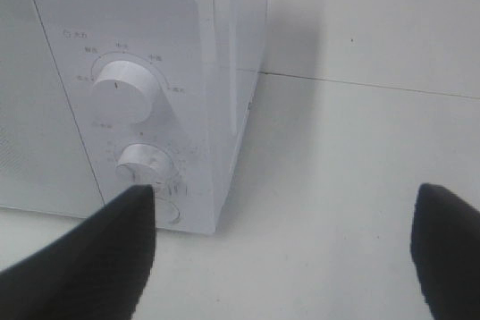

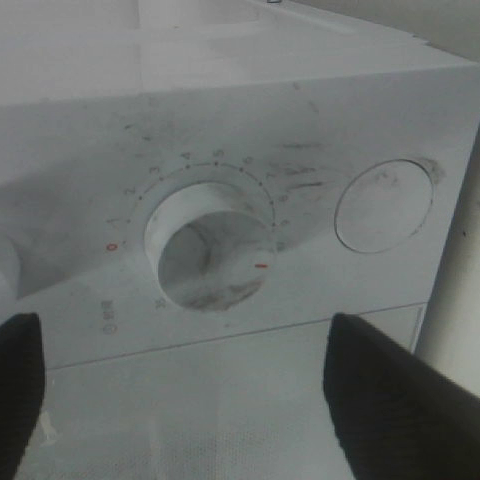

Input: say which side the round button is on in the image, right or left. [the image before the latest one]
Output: left
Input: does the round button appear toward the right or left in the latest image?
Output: right
